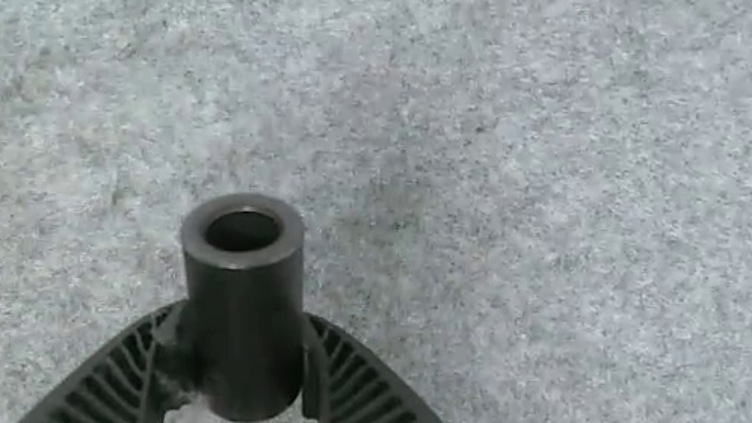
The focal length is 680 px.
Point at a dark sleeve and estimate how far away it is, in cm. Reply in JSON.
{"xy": [243, 289], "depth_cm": 10.9}
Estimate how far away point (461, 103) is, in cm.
28.5
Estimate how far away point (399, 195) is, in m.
0.268
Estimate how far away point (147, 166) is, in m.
0.274
